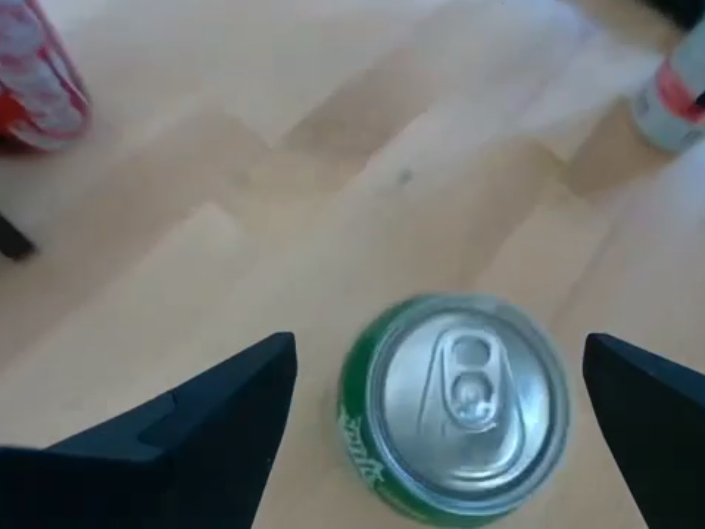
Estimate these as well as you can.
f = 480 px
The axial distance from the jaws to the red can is 12 cm.
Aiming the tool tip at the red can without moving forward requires 18 cm left and 6 cm up.
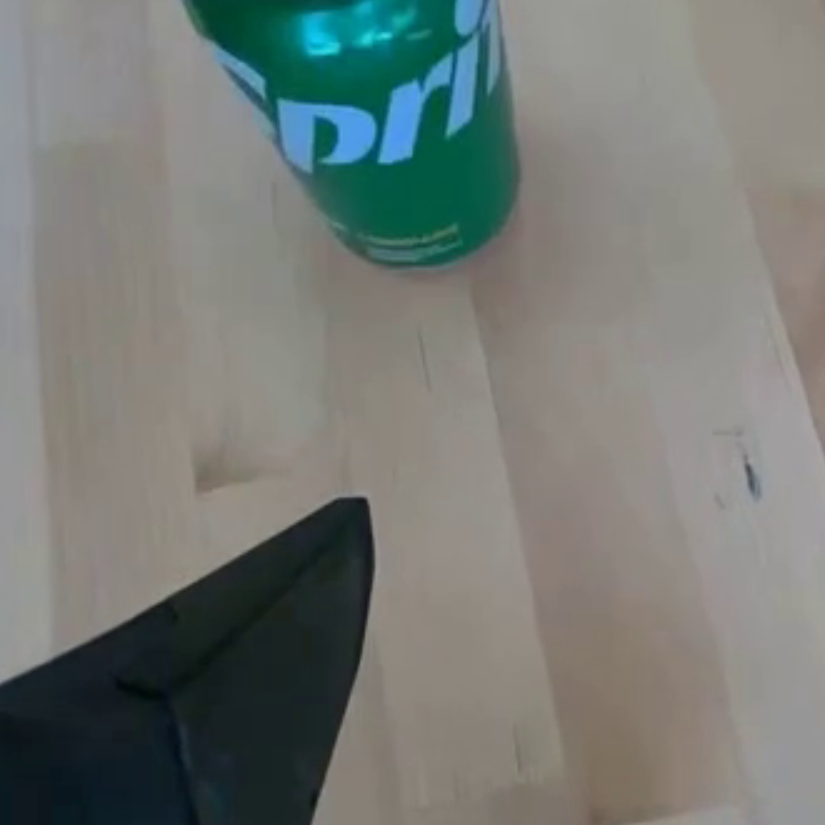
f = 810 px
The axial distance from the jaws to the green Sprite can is 7 cm.
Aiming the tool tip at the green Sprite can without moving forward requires 5 cm left and 7 cm up.
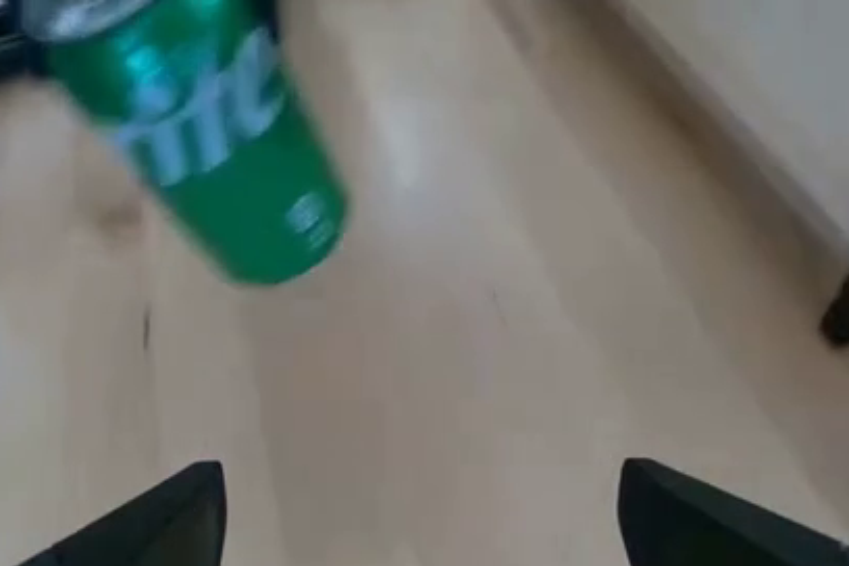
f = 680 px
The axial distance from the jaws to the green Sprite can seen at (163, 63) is 10 cm.
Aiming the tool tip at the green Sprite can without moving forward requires 6 cm left and 7 cm up.
